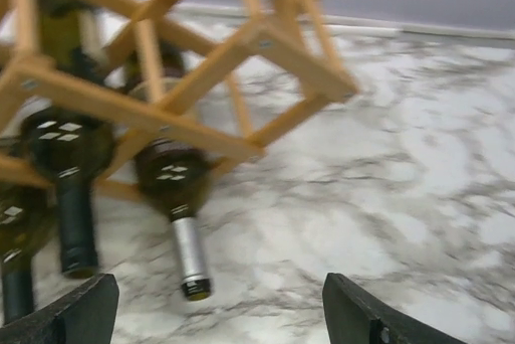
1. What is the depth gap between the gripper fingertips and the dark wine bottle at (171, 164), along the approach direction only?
211 mm.
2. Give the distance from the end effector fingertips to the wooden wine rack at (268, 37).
198 mm.
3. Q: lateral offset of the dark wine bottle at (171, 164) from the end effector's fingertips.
53 mm to the left.
